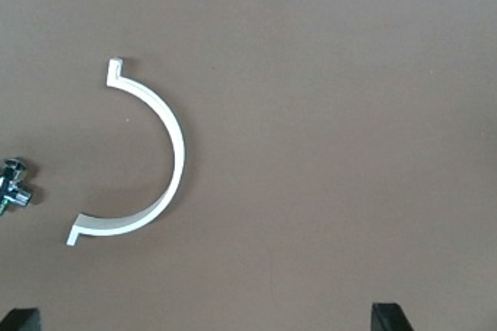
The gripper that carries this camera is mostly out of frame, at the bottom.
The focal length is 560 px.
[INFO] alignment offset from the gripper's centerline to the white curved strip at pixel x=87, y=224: 149 mm left and 91 mm down.
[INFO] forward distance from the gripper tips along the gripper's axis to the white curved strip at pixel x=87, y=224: 395 mm.
